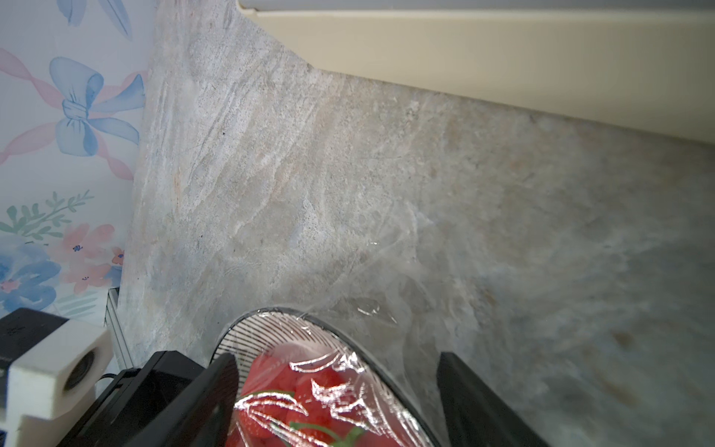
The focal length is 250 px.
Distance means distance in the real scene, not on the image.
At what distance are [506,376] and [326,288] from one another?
0.342 feet

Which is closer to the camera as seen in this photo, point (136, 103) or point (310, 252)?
point (310, 252)

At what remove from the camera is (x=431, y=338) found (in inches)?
5.01

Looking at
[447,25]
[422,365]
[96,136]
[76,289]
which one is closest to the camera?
[447,25]

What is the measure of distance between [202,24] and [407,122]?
0.995 ft

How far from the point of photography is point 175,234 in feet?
1.083

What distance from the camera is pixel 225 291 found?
24.9 centimetres

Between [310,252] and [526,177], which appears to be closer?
[526,177]

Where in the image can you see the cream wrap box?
(503, 58)

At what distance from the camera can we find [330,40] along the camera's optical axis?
118 millimetres

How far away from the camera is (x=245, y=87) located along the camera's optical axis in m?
0.234

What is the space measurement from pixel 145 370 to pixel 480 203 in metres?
0.247

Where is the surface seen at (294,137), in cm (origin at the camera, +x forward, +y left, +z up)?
(19.2, 3.7, 6.1)

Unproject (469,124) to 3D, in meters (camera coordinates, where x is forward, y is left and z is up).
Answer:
(0.118, -0.060, 0.043)

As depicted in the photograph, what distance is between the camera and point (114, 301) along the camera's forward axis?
0.514 meters

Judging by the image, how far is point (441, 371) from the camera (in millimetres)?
93

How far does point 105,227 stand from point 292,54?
0.536 m

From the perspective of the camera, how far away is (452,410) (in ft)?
0.276
